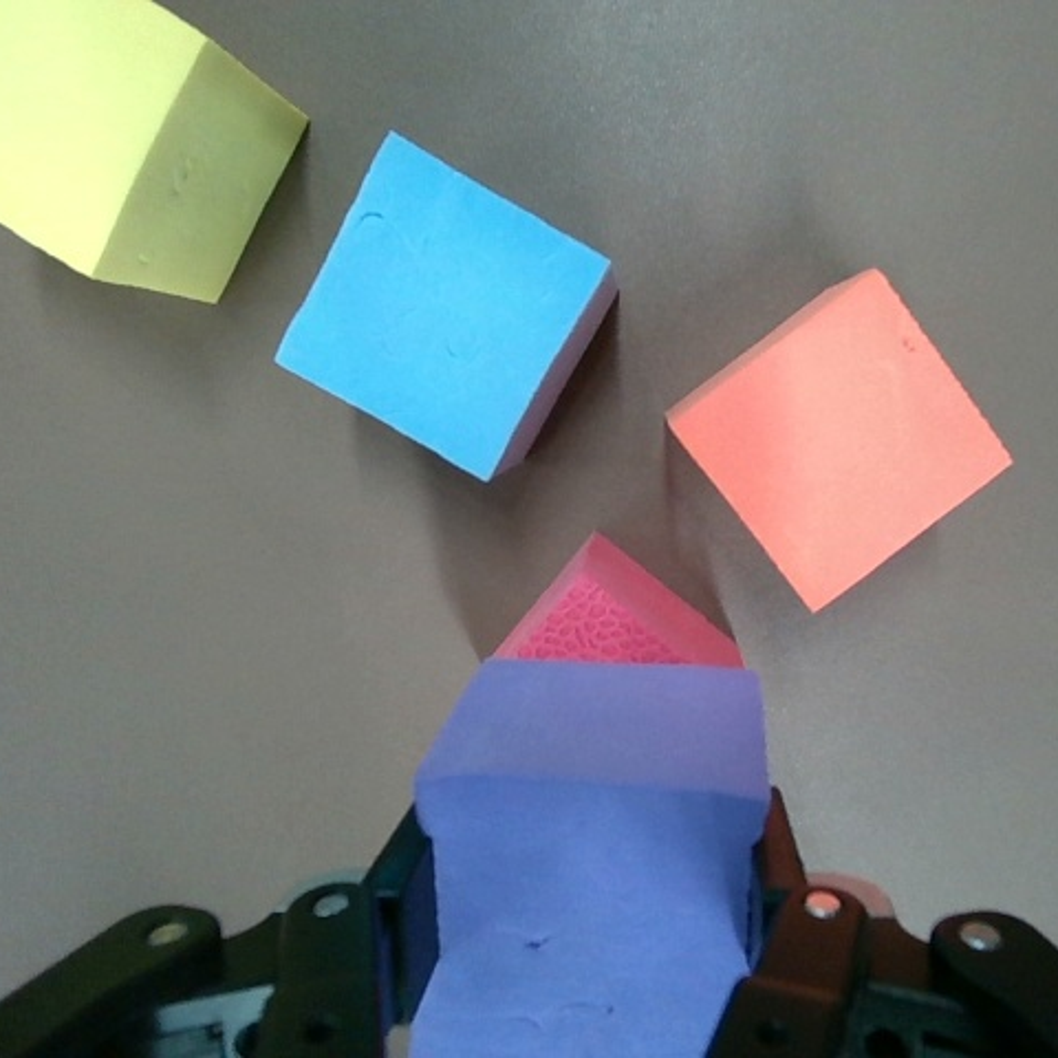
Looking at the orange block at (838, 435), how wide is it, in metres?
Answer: It measures about 0.061m.
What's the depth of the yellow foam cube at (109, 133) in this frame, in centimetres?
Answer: Estimated at 19.4cm.
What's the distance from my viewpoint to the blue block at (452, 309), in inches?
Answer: About 8.0in.
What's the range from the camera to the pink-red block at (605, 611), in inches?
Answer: 8.4in.
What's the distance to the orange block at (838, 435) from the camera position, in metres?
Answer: About 0.207m from the camera.
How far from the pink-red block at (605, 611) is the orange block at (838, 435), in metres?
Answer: Estimated: 0.072m.
